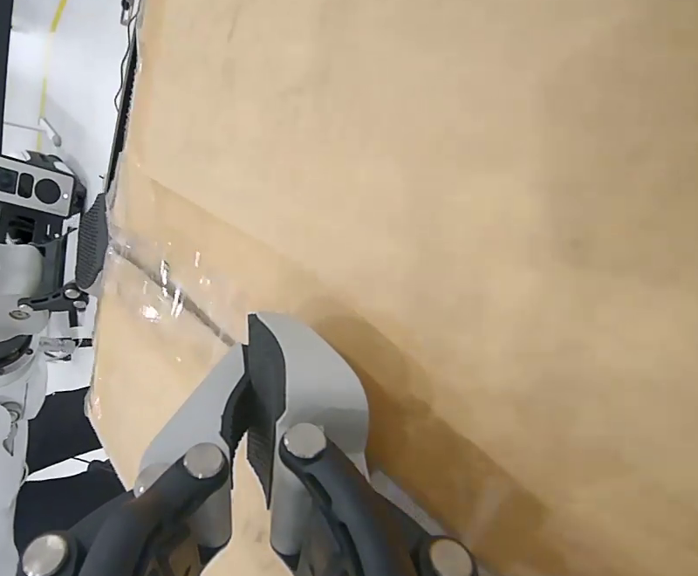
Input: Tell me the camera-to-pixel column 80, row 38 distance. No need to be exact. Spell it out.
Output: One thousand seven hundred twenty-eight millimetres.
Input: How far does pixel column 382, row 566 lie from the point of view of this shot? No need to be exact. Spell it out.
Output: Sixty-one millimetres.
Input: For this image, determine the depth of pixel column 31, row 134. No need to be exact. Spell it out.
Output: Two thousand fifty-eight millimetres.
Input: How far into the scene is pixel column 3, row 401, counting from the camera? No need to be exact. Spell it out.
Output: Three hundred thirty-six millimetres.
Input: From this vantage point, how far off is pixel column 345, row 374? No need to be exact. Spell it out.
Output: Ninety-four millimetres.
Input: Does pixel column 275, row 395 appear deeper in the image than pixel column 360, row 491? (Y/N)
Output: Y.
